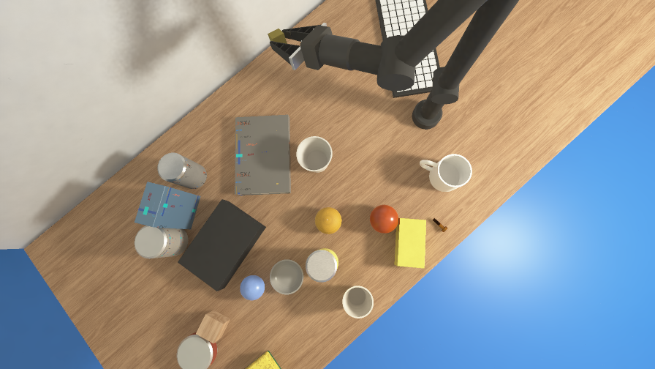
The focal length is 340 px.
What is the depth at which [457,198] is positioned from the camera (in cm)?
82.4

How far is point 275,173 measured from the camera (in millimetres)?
836

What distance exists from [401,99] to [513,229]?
0.923 metres

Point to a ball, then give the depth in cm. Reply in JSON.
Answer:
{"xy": [384, 219], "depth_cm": 76.0}

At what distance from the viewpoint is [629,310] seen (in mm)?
1364

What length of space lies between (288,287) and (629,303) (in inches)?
57.23

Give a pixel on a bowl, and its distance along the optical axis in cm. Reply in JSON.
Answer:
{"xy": [286, 277], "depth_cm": 81.2}

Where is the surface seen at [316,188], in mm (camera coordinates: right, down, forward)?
(-27, 10, 847)

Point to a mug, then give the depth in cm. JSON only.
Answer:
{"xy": [449, 172], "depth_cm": 83.1}

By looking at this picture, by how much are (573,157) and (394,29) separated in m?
1.112

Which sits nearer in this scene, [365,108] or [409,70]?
[409,70]

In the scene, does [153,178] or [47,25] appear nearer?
[47,25]

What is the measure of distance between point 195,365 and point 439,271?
1.021 m

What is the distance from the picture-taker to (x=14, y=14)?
1.539ft

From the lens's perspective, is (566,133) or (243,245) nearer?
(243,245)

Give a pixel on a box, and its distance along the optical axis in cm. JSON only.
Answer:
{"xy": [167, 207], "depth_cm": 71.6}

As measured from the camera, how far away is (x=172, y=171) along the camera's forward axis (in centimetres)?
74.7

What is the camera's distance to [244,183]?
83.6cm

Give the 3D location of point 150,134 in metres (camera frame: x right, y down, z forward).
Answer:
(-0.459, -0.130, 0.877)

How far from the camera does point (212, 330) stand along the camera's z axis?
761mm

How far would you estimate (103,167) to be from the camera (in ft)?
2.783
